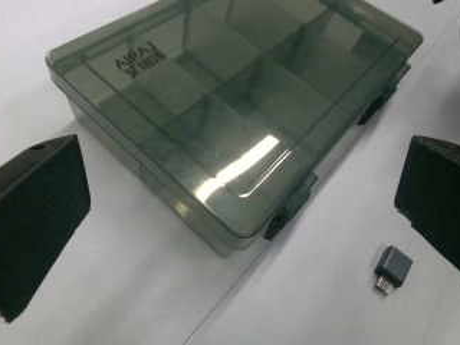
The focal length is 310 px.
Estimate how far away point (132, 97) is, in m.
0.153
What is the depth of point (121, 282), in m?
0.152
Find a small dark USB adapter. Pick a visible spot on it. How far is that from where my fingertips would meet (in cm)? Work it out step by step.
Where the fingertips would meet: pixel (235, 159), depth ≈ 10.8 cm
Small dark USB adapter: pixel (393, 266), depth ≈ 17.2 cm
Ahead = object depth − fingertip depth = 17.2 − 10.8 = 6.4 cm
Right of the fingertips ≈ 9.1 cm
Down from the fingertips ≈ 5.7 cm
Distance = √(ahead² + right² + down²) = √(6.4² + 9.1² + 5.7²) = 12.5 cm
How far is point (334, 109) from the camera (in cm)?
16.7
